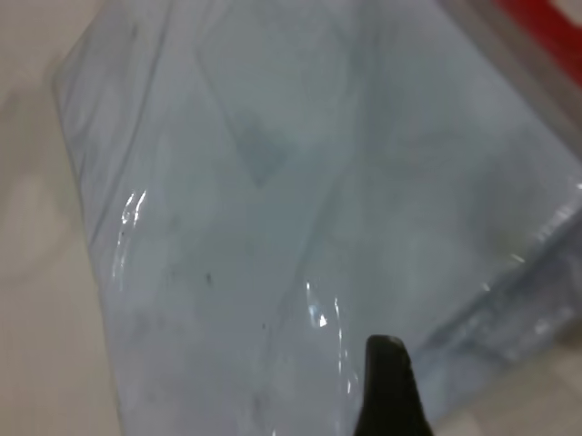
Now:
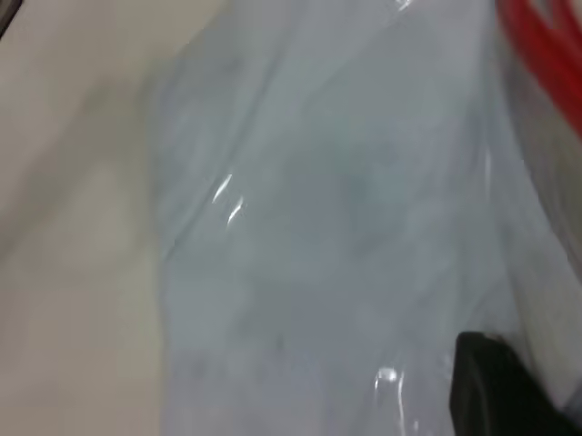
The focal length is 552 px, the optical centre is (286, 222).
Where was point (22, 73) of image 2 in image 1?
out of view
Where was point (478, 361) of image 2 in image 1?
on the gripper
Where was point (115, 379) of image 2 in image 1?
[73, 361]
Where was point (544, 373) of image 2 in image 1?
on the gripper
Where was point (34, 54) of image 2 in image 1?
out of view
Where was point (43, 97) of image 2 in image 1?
out of view
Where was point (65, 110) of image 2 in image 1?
out of view
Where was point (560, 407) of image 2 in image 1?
on the gripper
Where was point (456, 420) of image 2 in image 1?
on the gripper
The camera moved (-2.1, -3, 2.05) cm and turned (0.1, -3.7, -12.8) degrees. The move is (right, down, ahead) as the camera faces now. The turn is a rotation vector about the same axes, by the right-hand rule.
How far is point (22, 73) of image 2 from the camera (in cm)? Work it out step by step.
Same point in image 1: out of view, so can't triangulate
Depth by eye ≈ 52.3 cm
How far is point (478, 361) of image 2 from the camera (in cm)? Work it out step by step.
Same point in image 1: it moves with the camera, so can't triangulate
Depth by eye ≈ 10.9 cm
